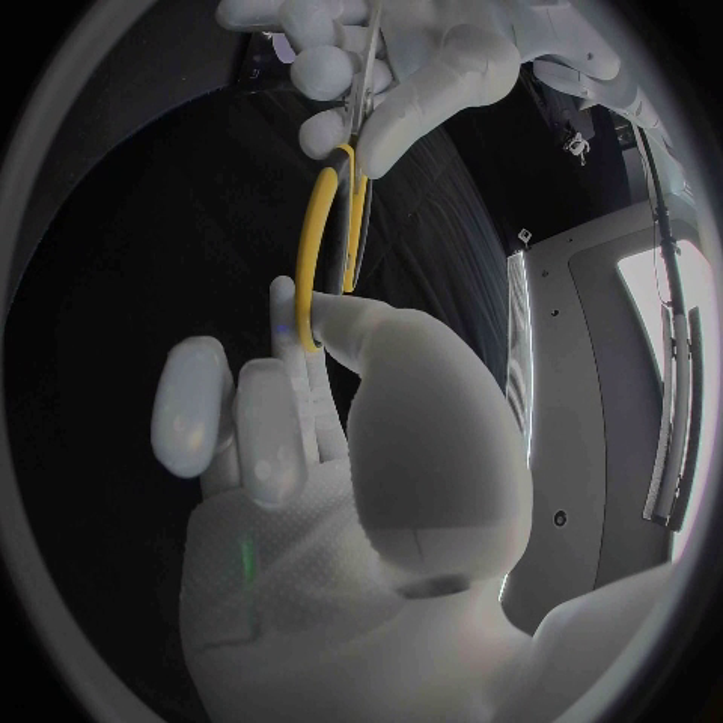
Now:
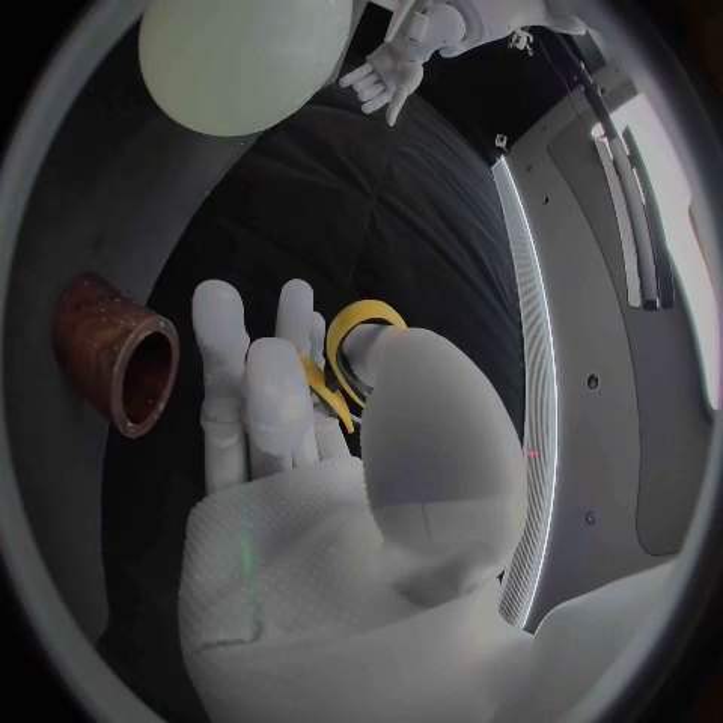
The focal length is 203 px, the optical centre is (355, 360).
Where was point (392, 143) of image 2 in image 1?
[424, 192]
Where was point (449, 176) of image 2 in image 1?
[470, 252]
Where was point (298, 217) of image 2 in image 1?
[288, 229]
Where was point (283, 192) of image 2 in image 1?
[281, 187]
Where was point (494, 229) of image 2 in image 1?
[498, 323]
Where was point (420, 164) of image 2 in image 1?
[447, 227]
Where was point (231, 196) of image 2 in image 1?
[213, 164]
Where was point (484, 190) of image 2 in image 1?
[497, 278]
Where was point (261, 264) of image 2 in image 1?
[216, 274]
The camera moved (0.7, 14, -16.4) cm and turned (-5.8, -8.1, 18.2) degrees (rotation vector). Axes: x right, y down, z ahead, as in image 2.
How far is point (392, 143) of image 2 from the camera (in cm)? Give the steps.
In image 1: (424, 192)
Lens distortion: too large to triangulate
Depth by eye ≈ 95.1 cm
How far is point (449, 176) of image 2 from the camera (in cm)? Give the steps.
In image 1: (470, 252)
Lens distortion: too large to triangulate
Depth by eye ≈ 119.0 cm
